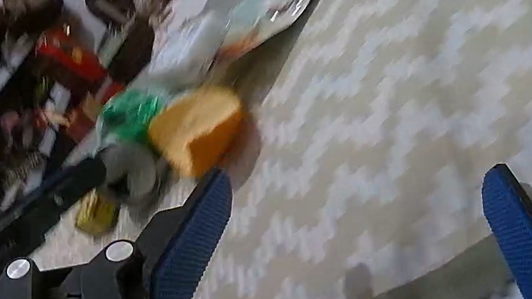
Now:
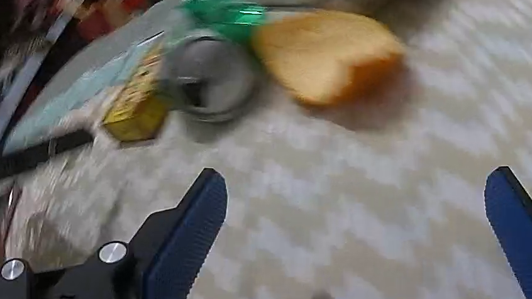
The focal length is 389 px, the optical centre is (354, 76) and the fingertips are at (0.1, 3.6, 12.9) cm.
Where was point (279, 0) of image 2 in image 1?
[177, 84]
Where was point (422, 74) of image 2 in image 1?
[267, 129]
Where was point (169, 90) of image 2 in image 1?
[104, 191]
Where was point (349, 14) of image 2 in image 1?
[215, 89]
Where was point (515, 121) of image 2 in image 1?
[329, 158]
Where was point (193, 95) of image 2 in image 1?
[123, 189]
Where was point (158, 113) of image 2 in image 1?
[112, 207]
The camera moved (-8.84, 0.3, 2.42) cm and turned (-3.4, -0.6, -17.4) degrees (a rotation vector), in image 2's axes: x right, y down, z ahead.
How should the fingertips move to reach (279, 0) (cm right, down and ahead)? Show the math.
Same point in image 1: (177, 84)
Lens distortion: too large to triangulate
Estimated depth ≈ 31.3 cm
Right of the camera ≈ -6.2 cm
Down from the camera ≈ -6.3 cm
Offset = (right, down, depth) - fingertips = (-6.2, -6.3, 31.3) - (0.1, 3.6, 12.9) = (-6.3, -9.9, 18.4) cm
Between the fingers? no
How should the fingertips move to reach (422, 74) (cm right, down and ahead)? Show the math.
Same point in image 1: (267, 129)
Lens distortion: small
Corrected for the turn = (267, 129) rotated by (3.4, 0.6, 17.4) degrees = (263, 78)
Shift in x = 263 - 422 = -159 px
Pixels from centre = 263 - 354 = -91 px
Depth = (focal length * move right - pixels from centre * move ahead) / shift = (389 * (-8.84) - (-91) * 2.42) / (-159) = (-3438.76 - (-220.22)) / (-159) = -3218.54 / (-159) = 20.2 cm
Right of the camera = (x - centre x) * depth / focal length = (422 - 354) * 20.2 / 389 = 3.5 cm
Down from the camera = (y - centre y) * depth / focal length = (74 - 76) * 20.2 / 389 = -0.1 cm
Offset = (right, down, depth) - fingertips = (3.5, -0.1, 20.2) - (0.1, 3.6, 12.9) = (3.4, -3.7, 7.3) cm
Between the fingers? no
